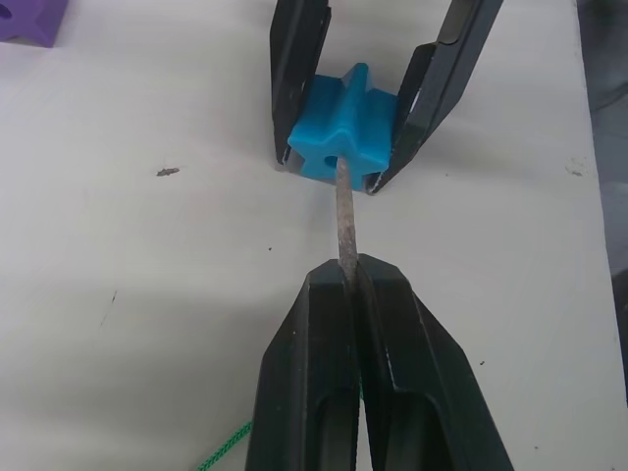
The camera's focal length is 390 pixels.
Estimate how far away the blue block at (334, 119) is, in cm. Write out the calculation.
Actual size ~ 2.9 cm
Opposite edges: (303, 111), (391, 134)
Apparent size = sqrt((391 - 303)**2 + (134 - 111)**2) = 91 px
Distance from the camera = focal length * actual size / apparent size = 390 * 2.9 / 91 = 12.4 cm
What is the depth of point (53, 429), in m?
0.102
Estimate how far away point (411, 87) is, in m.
0.119
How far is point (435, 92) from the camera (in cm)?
11.3
